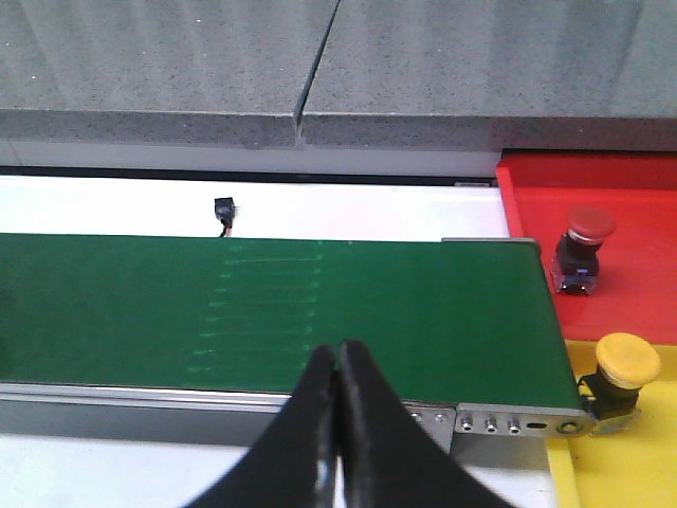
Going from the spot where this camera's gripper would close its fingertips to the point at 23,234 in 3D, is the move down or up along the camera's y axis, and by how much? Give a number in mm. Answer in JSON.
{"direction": "up", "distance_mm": 38}

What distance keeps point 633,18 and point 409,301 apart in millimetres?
574

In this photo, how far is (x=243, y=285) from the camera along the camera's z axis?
405mm

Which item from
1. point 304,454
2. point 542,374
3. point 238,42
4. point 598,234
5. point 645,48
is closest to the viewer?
point 304,454

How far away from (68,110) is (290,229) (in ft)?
0.92

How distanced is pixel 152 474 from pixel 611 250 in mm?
448

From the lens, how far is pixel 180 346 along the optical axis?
1.198 feet

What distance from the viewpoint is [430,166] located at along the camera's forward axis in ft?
1.96

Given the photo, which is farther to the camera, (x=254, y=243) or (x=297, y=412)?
(x=254, y=243)

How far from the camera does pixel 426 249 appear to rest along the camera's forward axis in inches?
16.69

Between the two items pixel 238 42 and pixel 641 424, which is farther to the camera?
pixel 238 42

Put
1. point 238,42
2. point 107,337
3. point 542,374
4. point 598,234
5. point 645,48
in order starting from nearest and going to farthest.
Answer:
point 542,374, point 107,337, point 598,234, point 645,48, point 238,42

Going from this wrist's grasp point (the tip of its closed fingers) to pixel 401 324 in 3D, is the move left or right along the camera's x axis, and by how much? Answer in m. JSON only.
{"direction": "right", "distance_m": 0.044}

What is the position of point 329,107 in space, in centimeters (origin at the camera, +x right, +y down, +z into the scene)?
(-0.6, -14.3, 55.5)

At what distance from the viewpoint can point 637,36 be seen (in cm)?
65.3

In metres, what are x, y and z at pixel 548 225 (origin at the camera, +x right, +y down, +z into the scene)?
(0.219, -0.016, 0.539)

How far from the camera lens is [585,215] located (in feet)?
1.42

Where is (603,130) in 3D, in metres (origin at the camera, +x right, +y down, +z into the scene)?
(0.268, -0.111, 0.525)

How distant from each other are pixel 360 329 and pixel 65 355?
207 millimetres

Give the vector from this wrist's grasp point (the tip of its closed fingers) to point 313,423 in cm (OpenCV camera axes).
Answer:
(-0.6, -0.4, -3.6)

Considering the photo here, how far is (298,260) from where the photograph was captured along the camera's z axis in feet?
1.38

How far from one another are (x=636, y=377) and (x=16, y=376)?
0.40 metres

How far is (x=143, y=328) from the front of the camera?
0.38 metres

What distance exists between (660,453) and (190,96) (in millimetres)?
545

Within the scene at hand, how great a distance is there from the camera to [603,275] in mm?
485

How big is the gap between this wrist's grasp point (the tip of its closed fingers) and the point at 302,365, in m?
0.24

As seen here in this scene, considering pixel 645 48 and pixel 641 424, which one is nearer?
pixel 641 424
